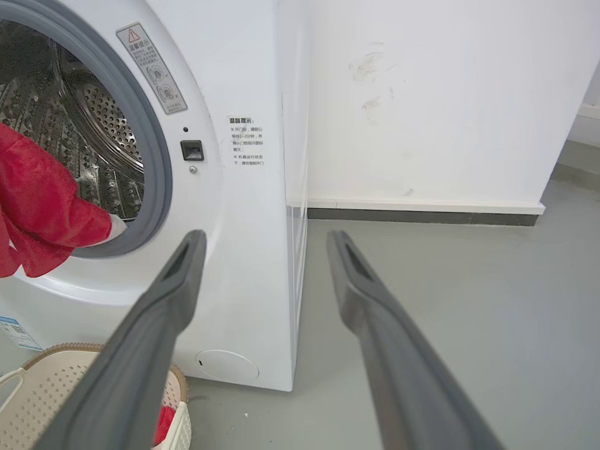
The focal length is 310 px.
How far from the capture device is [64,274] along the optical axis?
0.449 meters

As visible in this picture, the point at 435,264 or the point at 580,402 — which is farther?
the point at 435,264

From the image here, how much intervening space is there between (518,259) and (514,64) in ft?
1.616

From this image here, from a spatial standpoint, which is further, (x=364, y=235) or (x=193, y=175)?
(x=364, y=235)

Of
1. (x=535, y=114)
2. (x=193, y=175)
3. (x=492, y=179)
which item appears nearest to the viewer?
(x=193, y=175)

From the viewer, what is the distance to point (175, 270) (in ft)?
0.283

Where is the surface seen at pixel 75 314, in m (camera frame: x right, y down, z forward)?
(-0.389, 0.157, 0.480)

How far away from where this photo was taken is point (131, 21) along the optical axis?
24.3 centimetres

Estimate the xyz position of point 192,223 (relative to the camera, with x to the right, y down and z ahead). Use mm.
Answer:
(-135, -2, 369)

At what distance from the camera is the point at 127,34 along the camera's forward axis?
0.817 feet

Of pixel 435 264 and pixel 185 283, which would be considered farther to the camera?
pixel 435 264

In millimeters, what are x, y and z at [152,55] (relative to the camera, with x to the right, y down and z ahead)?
(-134, -155, 259)

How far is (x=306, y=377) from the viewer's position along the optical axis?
609 millimetres

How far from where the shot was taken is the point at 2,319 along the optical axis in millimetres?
529

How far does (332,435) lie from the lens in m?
0.527

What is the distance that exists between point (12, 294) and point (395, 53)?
95.7cm

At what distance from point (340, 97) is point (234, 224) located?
0.619 metres

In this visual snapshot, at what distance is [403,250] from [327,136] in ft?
1.297

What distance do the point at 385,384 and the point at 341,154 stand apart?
2.922 feet

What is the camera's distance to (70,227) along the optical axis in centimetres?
30.2

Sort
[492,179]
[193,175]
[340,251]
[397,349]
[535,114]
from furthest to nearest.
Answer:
1. [492,179]
2. [535,114]
3. [193,175]
4. [340,251]
5. [397,349]

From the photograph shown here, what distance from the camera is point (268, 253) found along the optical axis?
363 mm

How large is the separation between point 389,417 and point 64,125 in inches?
34.19
